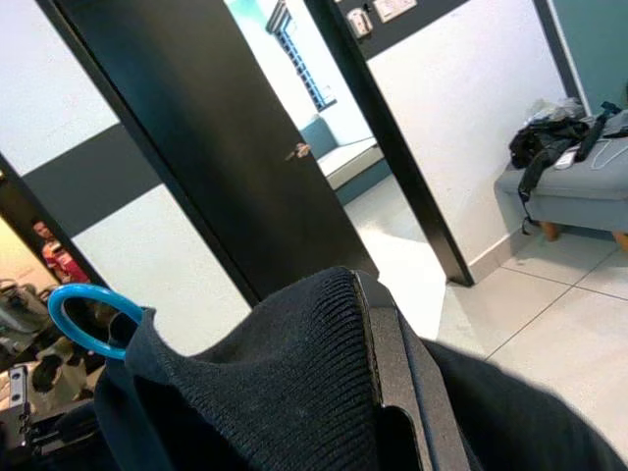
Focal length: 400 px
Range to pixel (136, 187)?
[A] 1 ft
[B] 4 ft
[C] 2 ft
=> [B] 4 ft
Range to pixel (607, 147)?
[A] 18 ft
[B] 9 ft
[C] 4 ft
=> [C] 4 ft
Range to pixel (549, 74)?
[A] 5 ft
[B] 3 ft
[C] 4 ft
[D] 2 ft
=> [A] 5 ft
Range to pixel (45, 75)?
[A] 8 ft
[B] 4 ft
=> [B] 4 ft
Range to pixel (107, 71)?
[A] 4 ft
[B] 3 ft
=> [A] 4 ft
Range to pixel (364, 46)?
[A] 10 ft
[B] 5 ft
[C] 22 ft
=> [B] 5 ft
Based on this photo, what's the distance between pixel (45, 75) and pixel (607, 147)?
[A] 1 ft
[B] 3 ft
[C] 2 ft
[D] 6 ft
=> [D] 6 ft
